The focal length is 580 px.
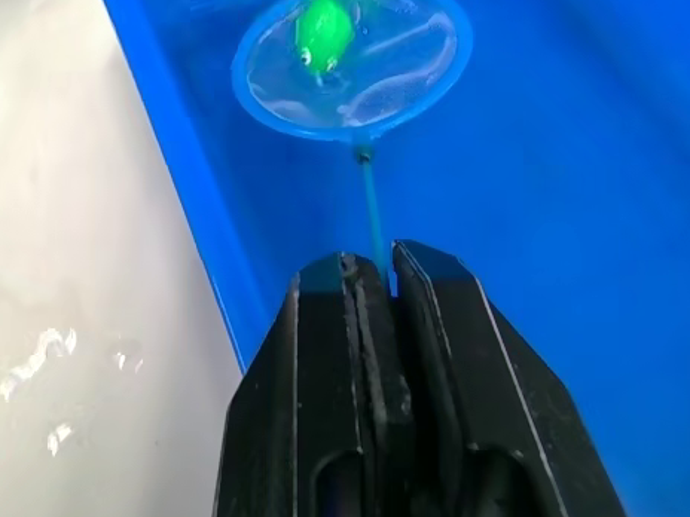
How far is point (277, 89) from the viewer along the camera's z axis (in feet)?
0.580

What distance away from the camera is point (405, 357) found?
7.0 cm

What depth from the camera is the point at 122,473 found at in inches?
7.46

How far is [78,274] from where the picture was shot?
222mm

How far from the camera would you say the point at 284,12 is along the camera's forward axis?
0.189m

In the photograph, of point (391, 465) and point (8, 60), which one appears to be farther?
point (8, 60)

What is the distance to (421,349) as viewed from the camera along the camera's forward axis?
6.8cm

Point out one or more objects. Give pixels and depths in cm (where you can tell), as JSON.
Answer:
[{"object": "green fish", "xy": [321, 25], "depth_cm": 17.4}, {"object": "net", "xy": [351, 57]}]

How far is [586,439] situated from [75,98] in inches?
10.51

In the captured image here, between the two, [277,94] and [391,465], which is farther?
[277,94]

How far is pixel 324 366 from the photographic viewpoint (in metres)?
0.064

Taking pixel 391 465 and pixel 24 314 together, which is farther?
pixel 24 314

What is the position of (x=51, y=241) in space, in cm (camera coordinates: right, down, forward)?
(-11.8, -0.7, 22.9)

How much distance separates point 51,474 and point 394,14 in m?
0.187

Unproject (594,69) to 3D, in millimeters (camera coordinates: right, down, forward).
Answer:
(101, -77, 233)

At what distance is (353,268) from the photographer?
0.265ft

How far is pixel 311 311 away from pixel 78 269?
0.598ft
